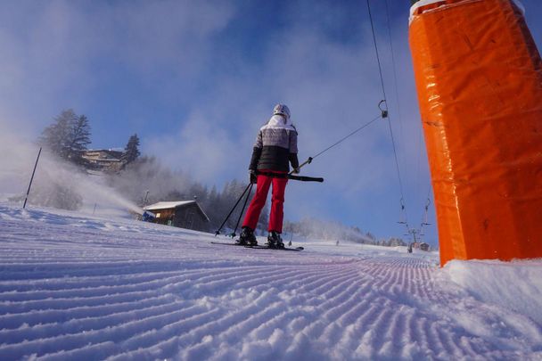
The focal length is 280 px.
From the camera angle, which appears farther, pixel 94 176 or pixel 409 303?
pixel 94 176

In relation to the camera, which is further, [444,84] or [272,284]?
[444,84]

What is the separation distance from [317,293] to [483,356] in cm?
50

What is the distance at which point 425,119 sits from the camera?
232 centimetres

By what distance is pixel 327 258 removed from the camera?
283 cm

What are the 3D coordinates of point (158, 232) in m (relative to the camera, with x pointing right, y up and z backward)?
(-1.92, -0.88, -4.76)

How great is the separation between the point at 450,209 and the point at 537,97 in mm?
928

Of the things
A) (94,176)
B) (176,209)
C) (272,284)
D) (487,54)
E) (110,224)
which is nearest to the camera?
(272,284)

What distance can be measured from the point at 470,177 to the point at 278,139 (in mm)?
2775

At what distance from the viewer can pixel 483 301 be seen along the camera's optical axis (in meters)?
1.28

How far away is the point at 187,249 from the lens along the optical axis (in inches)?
82.2

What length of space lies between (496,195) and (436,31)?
152 centimetres

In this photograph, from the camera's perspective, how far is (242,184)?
63.5 meters

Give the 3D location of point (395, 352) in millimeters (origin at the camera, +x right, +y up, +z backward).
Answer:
(285, -394, -640)

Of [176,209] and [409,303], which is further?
[176,209]

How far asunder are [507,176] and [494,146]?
218 millimetres

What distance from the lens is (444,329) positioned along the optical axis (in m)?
0.86

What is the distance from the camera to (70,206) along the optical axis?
34344 millimetres

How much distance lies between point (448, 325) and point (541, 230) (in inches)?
49.1

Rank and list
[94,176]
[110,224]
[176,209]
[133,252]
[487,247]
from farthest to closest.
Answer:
[94,176], [176,209], [110,224], [487,247], [133,252]

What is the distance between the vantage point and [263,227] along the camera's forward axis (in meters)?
65.2

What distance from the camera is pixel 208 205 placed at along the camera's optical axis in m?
58.0

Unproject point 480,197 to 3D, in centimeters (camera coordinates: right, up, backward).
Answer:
(137, -11, -183)
